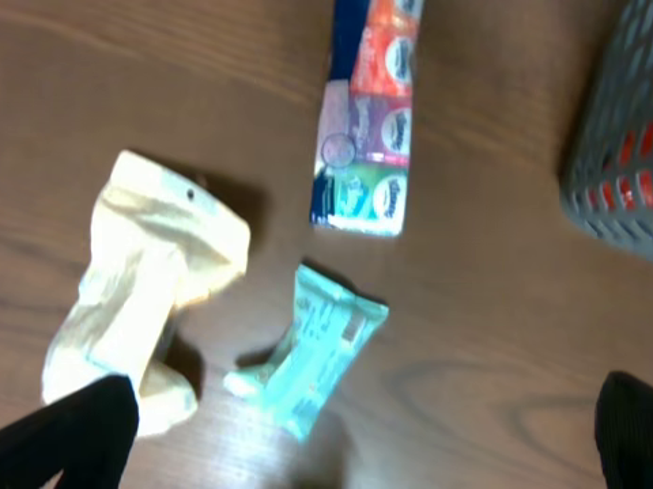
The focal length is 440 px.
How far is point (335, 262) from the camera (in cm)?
39.6
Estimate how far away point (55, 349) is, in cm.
37.2
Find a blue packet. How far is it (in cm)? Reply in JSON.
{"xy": [285, 386], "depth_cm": 35.4}
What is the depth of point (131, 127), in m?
0.393
